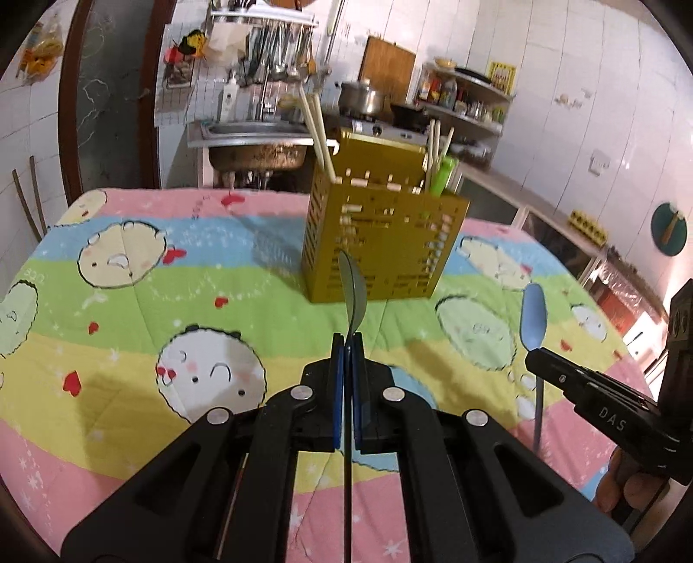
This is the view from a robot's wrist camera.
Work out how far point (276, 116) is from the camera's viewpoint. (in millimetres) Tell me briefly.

Around 1281 millimetres.

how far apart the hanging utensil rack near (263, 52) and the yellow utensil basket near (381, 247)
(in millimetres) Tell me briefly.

Close to 1395 millimetres.

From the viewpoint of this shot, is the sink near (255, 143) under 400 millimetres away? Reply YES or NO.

NO

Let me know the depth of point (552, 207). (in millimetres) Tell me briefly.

1396 millimetres, roughly.

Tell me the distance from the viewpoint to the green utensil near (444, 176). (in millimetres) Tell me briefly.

Depth: 282 millimetres.

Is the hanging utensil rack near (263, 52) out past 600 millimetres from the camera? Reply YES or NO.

YES

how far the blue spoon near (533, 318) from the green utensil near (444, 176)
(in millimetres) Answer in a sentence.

That's roughly 191 millimetres.

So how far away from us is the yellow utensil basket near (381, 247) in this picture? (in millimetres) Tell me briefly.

Roughly 254 millimetres from the viewpoint.

